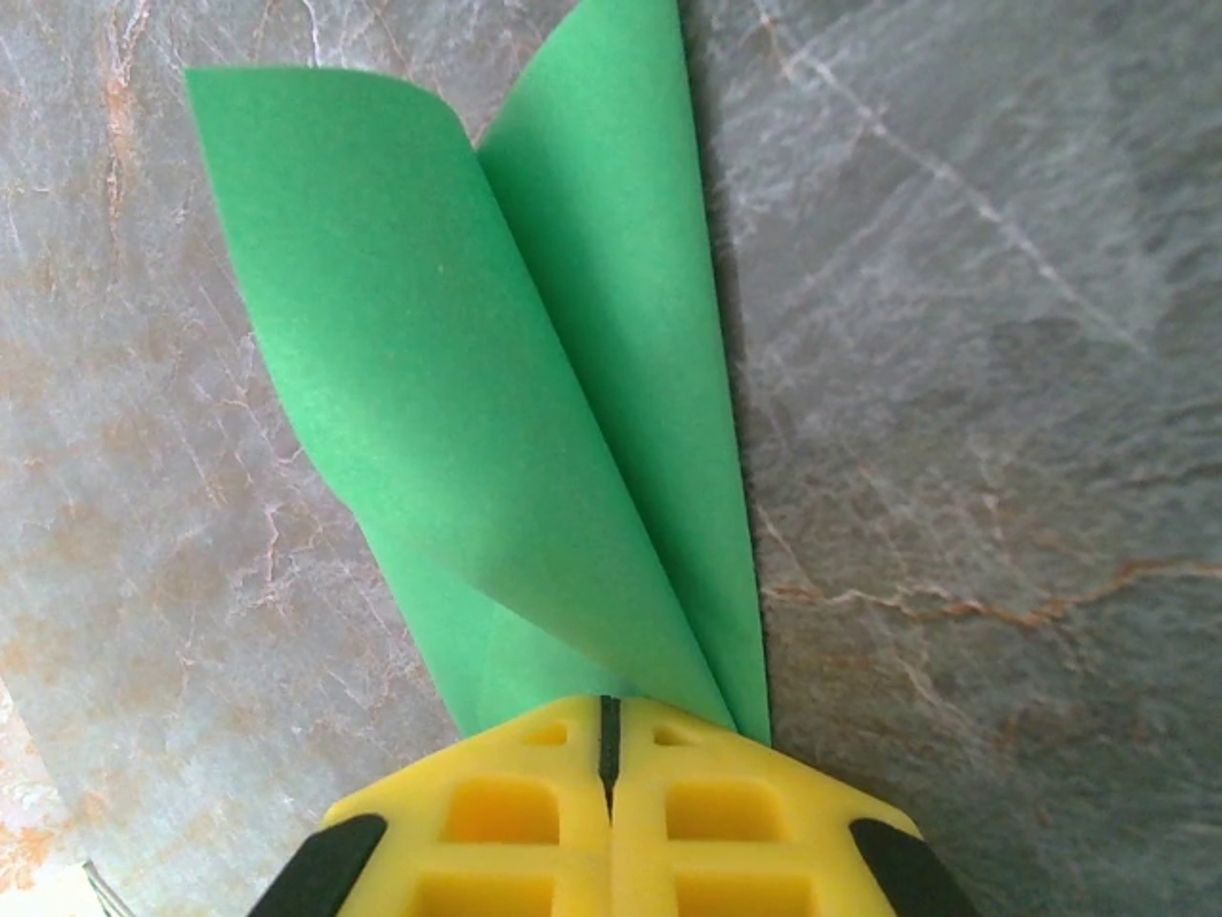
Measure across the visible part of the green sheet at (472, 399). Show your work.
True size ≈ 3.7 cm
Endpoints: (293, 425), (724, 363)
Apparent size = √((724 − 293)² + (425 − 363)²) = 435 px
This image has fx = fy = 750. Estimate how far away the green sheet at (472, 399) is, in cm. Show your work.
Depth = focal length × true size / apparent size = 750 × 3.7 / 435 = 6.4 cm
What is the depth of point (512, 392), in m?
0.063
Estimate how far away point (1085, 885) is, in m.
0.062
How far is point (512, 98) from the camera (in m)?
0.067
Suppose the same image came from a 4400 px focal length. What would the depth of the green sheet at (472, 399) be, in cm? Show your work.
Depth = focal length × true size / apparent size = 4400 × 3.7 / 435 = 37.4 cm
